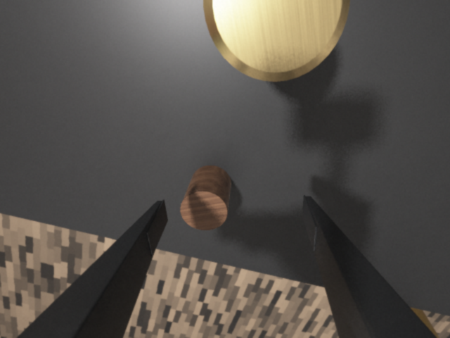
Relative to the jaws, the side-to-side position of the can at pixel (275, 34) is two centimetres to the right.
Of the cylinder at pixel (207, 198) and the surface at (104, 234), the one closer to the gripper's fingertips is the cylinder at pixel (207, 198).
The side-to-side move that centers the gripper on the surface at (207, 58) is two centimetres to the left.
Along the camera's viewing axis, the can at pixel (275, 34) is ten centimetres out.
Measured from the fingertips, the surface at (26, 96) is twenty-one centimetres away.
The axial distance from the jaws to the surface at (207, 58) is nine centimetres.
